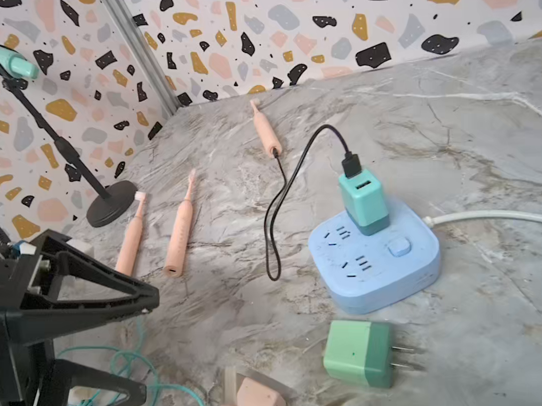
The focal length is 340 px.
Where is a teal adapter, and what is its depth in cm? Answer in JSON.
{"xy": [362, 189], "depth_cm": 28.3}
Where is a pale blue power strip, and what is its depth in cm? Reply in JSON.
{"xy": [375, 269], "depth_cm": 28.3}
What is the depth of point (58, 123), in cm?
73.5
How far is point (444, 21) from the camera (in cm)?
49.6
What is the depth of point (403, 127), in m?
0.430
